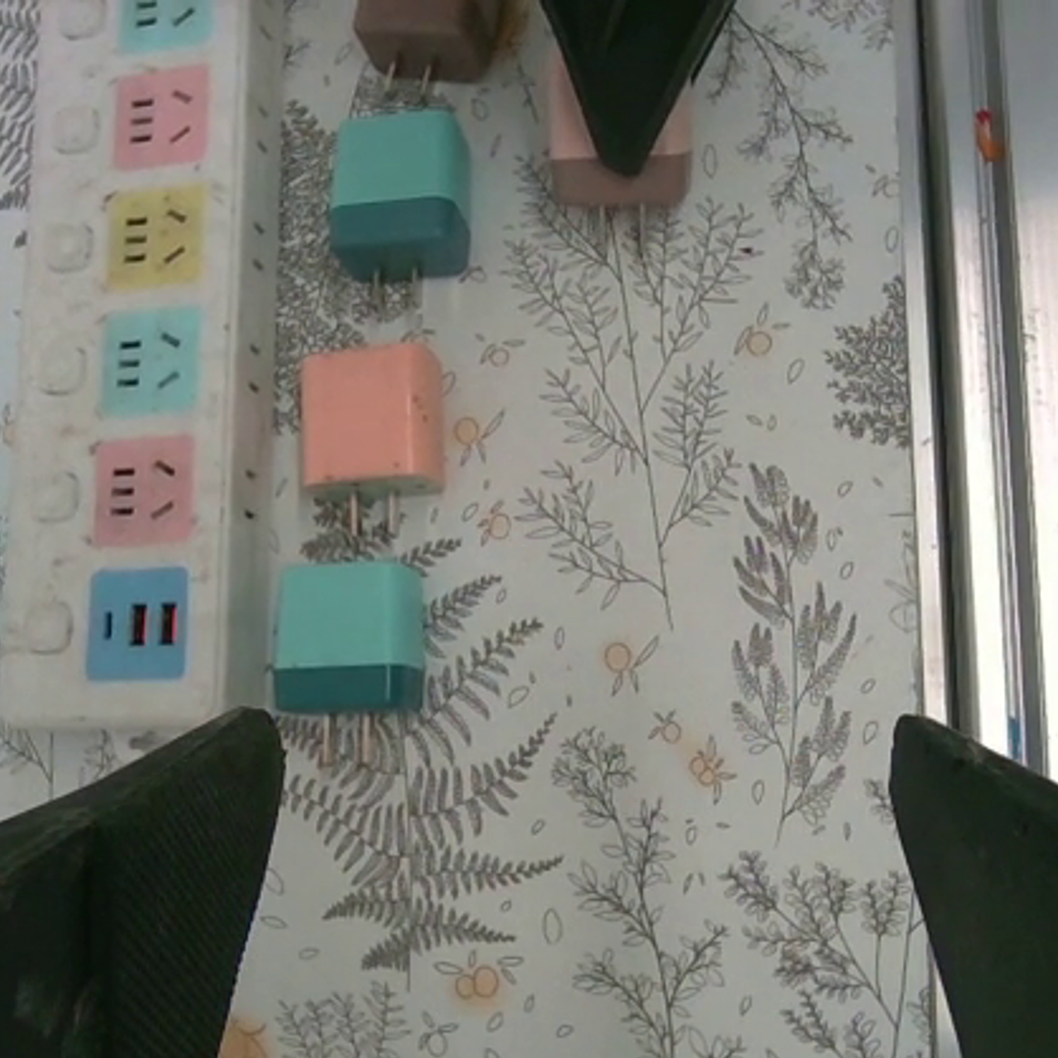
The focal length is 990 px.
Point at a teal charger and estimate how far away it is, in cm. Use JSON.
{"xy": [398, 196], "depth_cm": 30.8}
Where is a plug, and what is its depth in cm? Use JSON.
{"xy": [416, 39], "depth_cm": 32.1}
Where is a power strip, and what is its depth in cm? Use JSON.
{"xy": [135, 593], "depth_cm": 30.4}
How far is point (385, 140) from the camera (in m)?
0.31
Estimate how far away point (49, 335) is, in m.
0.32
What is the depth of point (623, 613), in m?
0.31
